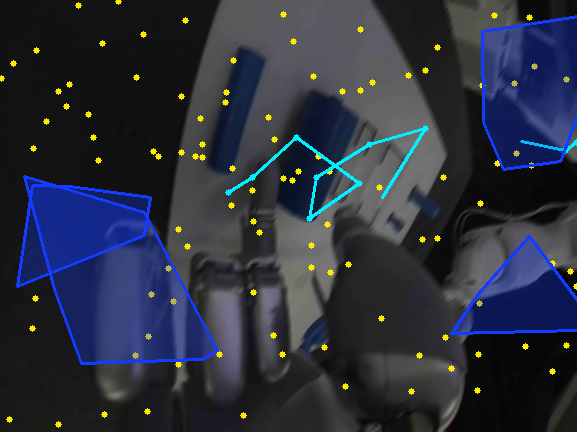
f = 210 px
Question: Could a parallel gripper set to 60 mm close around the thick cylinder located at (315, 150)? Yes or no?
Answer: Yes

